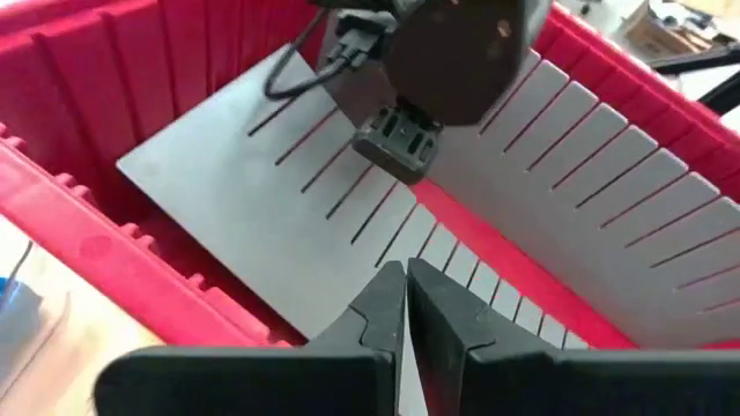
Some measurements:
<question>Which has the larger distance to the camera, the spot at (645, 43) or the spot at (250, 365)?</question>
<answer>spot at (645, 43)</answer>
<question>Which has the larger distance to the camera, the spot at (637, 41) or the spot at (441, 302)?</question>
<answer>spot at (637, 41)</answer>
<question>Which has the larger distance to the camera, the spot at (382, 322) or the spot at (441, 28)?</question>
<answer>spot at (441, 28)</answer>
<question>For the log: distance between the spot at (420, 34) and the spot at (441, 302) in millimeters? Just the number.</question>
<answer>136</answer>
